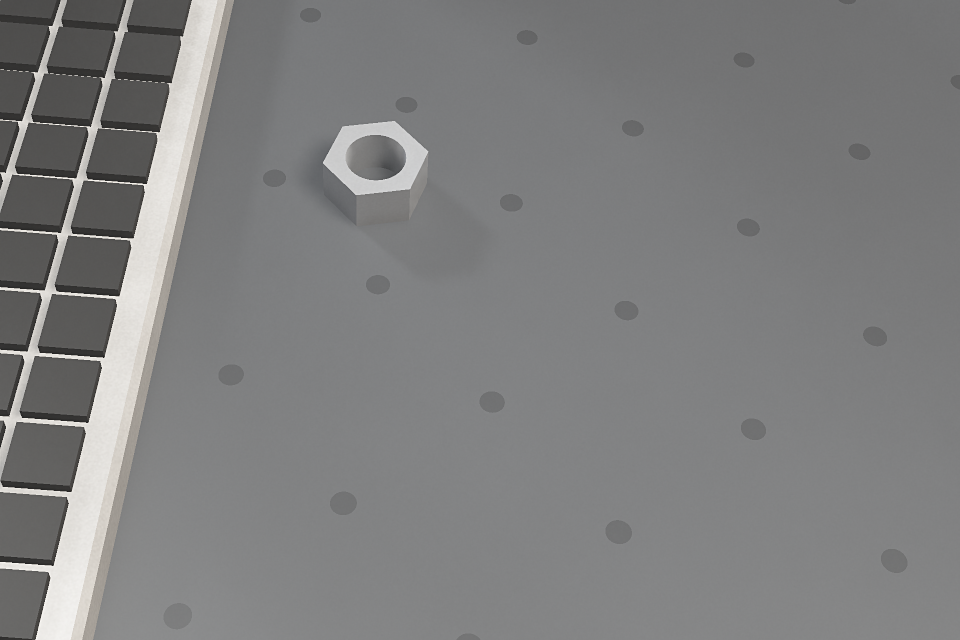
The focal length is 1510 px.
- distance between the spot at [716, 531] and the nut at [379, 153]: 14.4 centimetres.
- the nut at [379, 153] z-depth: 42.9 centimetres.
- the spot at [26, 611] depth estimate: 33.0 centimetres.
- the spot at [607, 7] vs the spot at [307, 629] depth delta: 13.0 centimetres.
